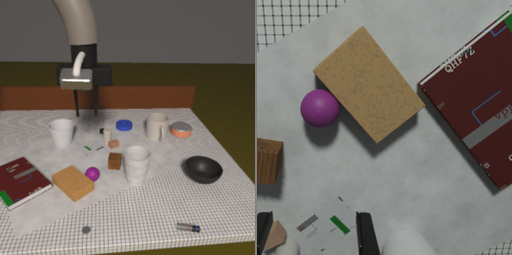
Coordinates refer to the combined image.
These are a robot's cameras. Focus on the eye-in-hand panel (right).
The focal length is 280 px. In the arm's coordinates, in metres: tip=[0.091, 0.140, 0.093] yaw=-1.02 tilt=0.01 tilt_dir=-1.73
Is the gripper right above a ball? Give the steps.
Ball: at (320, 108)
Going straight down, the gripper lands at: (325, 115)
Offset right in the picture ≈ -0.006 m
Offset up in the picture ≈ 0.007 m
Picture right, in the arm's axes = (cos(yaw), sin(yaw)) = (cos(-1.02), sin(-1.02)) = (0.523, -0.852)
Picture up, in the arm's axes = (-sin(yaw), cos(yaw)) = (0.852, 0.523)
Move = offset right × picture right + offset up × picture up = -0.006 × (0.523, -0.852) + 0.007 × (0.852, 0.523) = (0.003, 0.009) m
New position = tip + move = (0.091, 0.140) + (0.003, 0.009) = (0.094, 0.149) m
Length of the move = √(0.003² + 0.009²) = 0.009 m
Lined up (within 0.02 m)? 0.009 < 0.02, so yes
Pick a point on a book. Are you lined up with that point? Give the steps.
Book: at (502, 100)
Going straight down, the gripper lands at: (325, 115)
Offset right in the picture ≈ 0.197 m
Offset up in the picture ≈ 0.012 m
Picture right, in the arm's axes = (cos(yaw), sin(yaw)) = (cos(-1.02), sin(-1.02)) = (0.523, -0.852)
Picture up, in the arm's axes = (-sin(yaw), cos(yaw)) = (0.852, 0.523)
Move = offset right × picture right + offset up × picture up = 0.197 × (0.523, -0.852) + 0.012 × (0.852, 0.523) = (0.113, -0.162) m
New position = tip + move = (0.091, 0.140) + (0.113, -0.162) = (0.204, -0.022) m
Length of the move = √(0.113² + (-0.162)²) = 0.198 m
Lined up (within 0.02 m)? 0.198 ≥ 0.02, so no
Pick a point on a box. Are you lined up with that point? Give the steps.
Box: at (368, 85)
Going straight down, the gripper lands at: (325, 115)
Offset right in the picture ≈ 0.045 m
Offset up in the picture ≈ 0.029 m
Picture right, in the arm's axes = (cos(yaw), sin(yaw)) = (cos(-1.02), sin(-1.02)) = (0.523, -0.852)
Picture up, in the arm's axes = (-sin(yaw), cos(yaw)) = (0.852, 0.523)
Move = offset right × picture right + offset up × picture up = 0.045 × (0.523, -0.852) + 0.029 × (0.852, 0.523) = (0.048, -0.023) m
New position = tip + move = (0.091, 0.140) + (0.048, -0.023) = (0.139, 0.117) m
Length of the move = √(0.048² + (-0.023)²) = 0.053 m
Lined up (within 0.02 m)? 0.053 ≥ 0.02, so no
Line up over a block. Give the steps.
Block: at (275, 236)
Going straight down, the gripper lands at: (325, 115)
Offset right in the picture ≈ -0.065 m
Offset up in the picture ≈ -0.169 m
Picture right, in the arm's axes = (cos(yaw), sin(yaw)) = (cos(-1.02), sin(-1.02)) = (0.523, -0.852)
Picture up, in the arm's axes = (-sin(yaw), cos(yaw)) = (0.852, 0.523)
Move = offset right × picture right + offset up × picture up = -0.065 × (0.523, -0.852) + (-0.169) × (0.852, 0.523) = (-0.178, -0.033) m
New position = tip + move = (0.091, 0.140) + (-0.178, -0.033) = (-0.087, 0.107) m
Length of the move = √((-0.178)² + (-0.033)²) = 0.181 m
Lined up before the move (within 0.02 m)? 0.181 ≥ 0.02, so no
